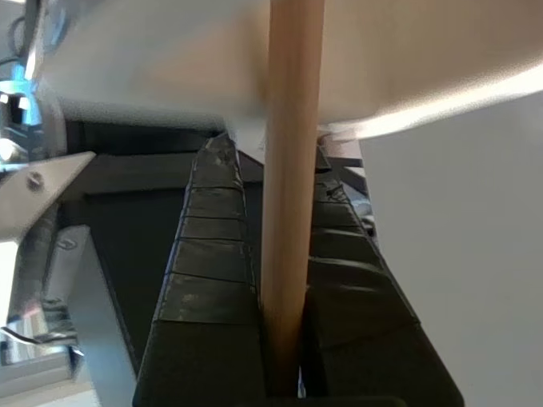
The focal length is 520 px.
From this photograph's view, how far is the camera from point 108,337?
0.338 meters

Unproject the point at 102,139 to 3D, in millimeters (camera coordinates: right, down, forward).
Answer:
(-133, -50, 391)

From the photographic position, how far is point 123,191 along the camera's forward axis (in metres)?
0.367

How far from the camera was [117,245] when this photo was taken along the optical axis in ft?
1.127

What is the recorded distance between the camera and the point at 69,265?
1.222ft

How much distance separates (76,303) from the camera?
39.6 cm

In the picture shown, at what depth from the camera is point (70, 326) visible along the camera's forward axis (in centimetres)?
44.6

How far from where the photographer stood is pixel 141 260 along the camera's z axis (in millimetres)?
346

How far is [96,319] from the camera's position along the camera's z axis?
355 millimetres

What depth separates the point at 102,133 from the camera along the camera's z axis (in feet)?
1.292

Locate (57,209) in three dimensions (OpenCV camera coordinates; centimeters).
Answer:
(-14.7, 0.5, 34.2)
